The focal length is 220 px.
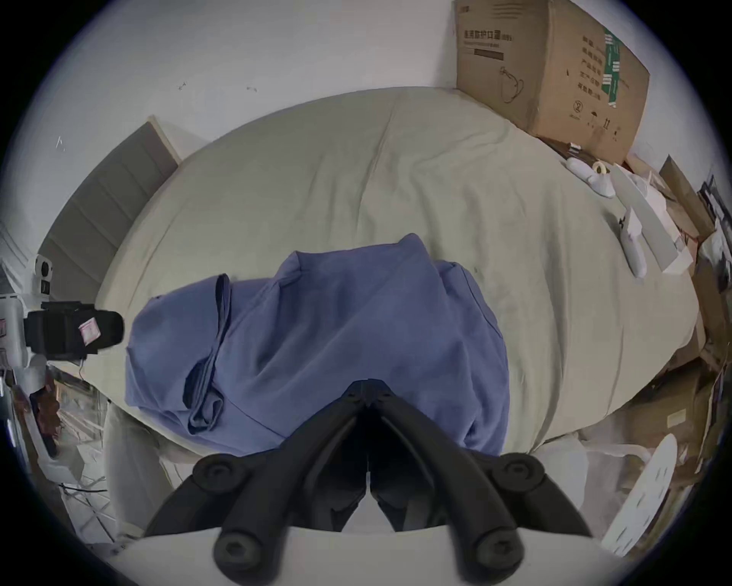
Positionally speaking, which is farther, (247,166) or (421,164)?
(247,166)

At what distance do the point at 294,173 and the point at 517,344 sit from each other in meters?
0.404

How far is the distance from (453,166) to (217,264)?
378mm

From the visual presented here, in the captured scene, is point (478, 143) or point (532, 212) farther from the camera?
point (478, 143)

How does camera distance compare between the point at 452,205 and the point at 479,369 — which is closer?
the point at 479,369

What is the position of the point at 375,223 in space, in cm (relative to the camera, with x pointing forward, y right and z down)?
(24.1, 1.1, -8.1)

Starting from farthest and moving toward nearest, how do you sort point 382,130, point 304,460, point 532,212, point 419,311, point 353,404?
1. point 382,130
2. point 532,212
3. point 419,311
4. point 353,404
5. point 304,460

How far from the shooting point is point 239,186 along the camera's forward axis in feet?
1.166

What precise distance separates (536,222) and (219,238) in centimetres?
45.9

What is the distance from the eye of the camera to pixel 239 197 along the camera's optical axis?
13.10 inches

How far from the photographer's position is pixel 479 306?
14.5 centimetres

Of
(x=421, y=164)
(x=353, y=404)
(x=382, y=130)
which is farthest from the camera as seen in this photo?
(x=382, y=130)

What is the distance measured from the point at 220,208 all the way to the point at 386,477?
45.0cm

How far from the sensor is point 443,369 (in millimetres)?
122

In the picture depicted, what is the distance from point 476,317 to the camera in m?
0.139

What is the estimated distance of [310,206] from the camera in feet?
0.905

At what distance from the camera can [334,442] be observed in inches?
2.43

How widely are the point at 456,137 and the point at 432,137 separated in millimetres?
51

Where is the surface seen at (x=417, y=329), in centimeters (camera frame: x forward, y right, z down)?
(13.8, 3.4, 2.4)

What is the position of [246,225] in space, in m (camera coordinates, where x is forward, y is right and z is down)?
(0.285, -0.181, -0.102)

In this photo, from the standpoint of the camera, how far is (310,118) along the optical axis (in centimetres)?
50.7

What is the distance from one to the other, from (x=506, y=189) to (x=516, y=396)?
271 millimetres

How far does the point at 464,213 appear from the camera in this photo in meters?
0.232
